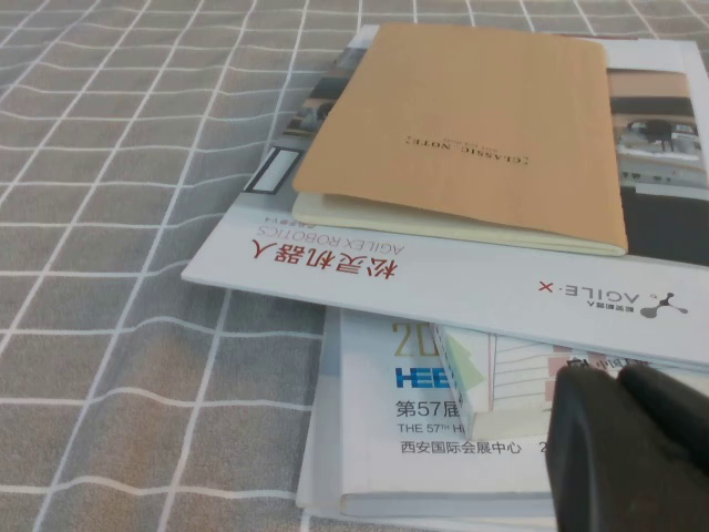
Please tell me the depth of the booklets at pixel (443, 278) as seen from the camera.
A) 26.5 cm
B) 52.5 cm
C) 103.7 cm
A) 26.5 cm
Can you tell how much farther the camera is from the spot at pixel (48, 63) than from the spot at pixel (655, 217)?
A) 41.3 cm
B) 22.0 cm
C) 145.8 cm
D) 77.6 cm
B) 22.0 cm
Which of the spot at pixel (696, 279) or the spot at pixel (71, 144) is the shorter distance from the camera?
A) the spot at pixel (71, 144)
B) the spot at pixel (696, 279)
B) the spot at pixel (696, 279)
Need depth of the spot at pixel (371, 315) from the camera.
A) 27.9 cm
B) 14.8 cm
A) 27.9 cm
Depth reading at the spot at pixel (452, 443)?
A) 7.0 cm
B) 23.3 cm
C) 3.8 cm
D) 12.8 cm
B) 23.3 cm
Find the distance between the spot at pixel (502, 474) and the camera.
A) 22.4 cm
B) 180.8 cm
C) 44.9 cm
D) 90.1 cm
A) 22.4 cm
